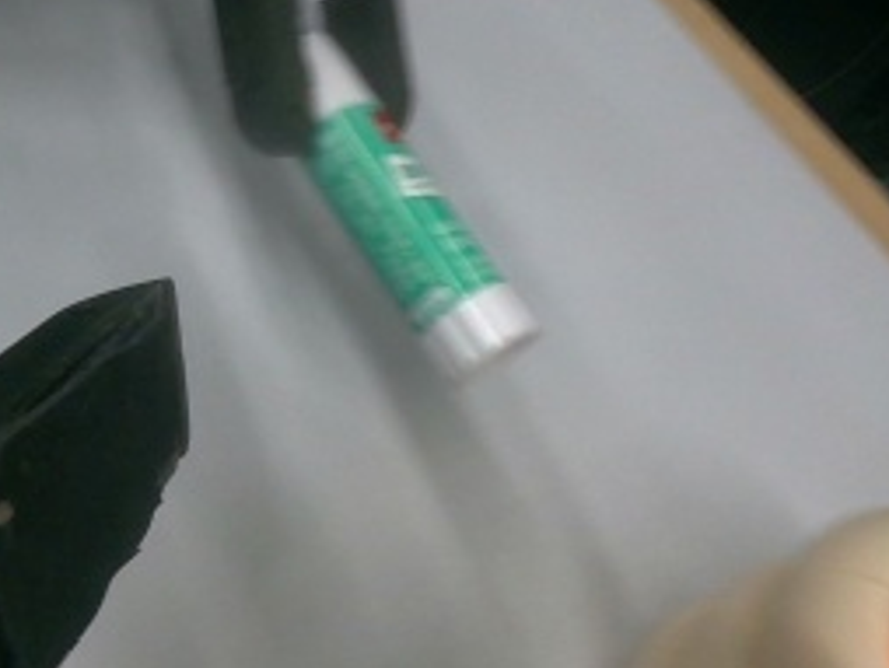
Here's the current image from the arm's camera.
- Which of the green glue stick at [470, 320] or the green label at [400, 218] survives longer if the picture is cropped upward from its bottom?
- The green label.
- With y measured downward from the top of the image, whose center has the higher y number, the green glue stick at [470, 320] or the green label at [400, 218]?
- The green glue stick.
